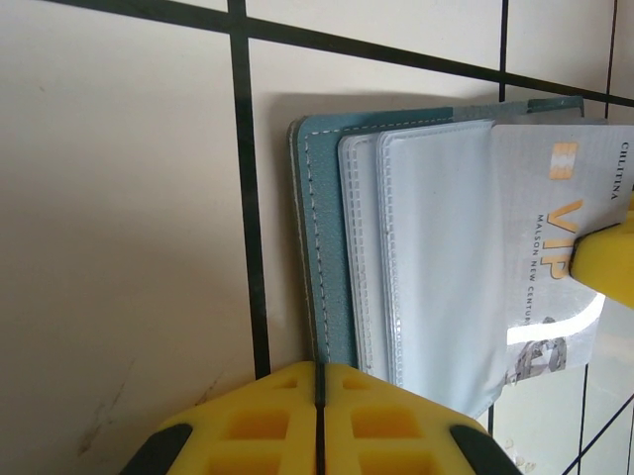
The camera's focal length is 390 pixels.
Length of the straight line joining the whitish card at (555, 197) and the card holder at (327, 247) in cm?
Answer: 8cm.
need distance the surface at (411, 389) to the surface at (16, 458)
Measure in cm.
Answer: 9cm.
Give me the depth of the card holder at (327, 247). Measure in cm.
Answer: 9cm.
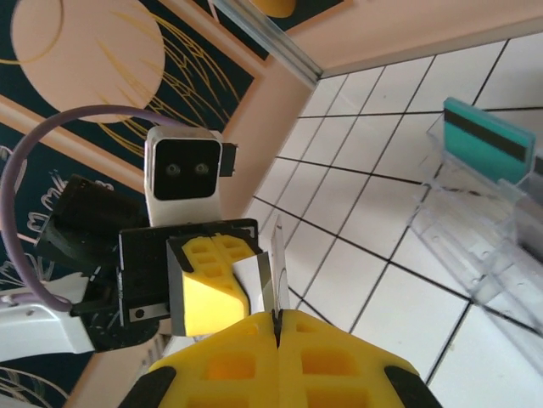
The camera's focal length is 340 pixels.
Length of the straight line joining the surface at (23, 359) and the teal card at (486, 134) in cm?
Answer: 89cm.
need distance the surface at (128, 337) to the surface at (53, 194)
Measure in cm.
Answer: 47cm.
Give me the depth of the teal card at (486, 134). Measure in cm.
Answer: 24cm.
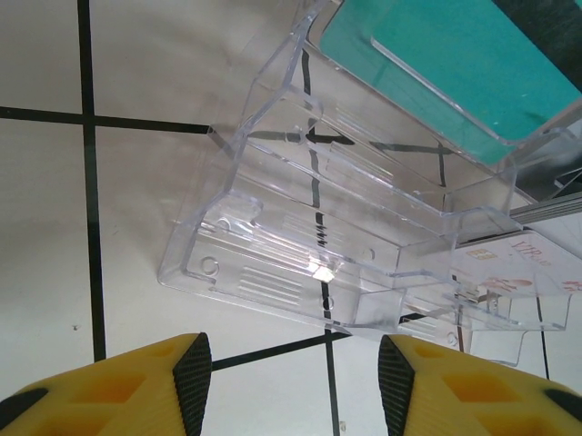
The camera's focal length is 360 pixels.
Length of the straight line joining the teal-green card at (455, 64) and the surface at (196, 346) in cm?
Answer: 11cm.
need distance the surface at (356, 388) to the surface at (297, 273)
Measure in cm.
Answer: 7cm.
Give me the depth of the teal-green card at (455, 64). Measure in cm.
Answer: 11cm.
